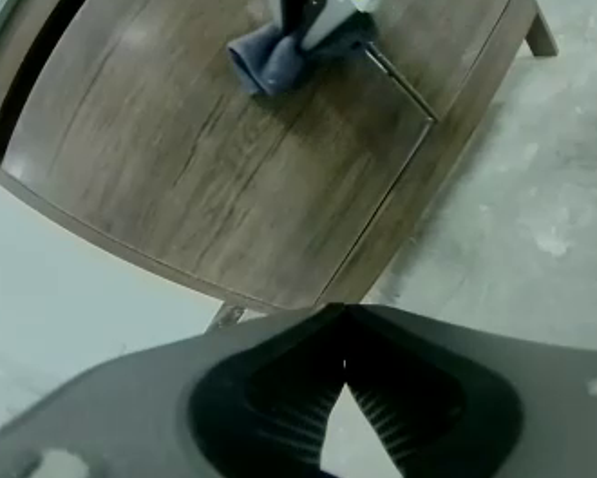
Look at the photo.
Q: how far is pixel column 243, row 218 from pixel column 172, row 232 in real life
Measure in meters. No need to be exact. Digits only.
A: 0.09
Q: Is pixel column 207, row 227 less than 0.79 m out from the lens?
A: yes
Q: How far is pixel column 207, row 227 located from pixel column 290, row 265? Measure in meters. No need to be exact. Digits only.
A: 0.13
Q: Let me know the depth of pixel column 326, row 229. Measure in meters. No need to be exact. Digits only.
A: 0.40
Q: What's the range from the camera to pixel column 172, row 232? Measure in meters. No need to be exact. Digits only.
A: 0.33
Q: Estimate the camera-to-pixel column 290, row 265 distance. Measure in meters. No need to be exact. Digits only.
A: 0.41
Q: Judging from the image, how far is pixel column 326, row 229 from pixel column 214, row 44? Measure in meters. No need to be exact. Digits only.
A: 0.28
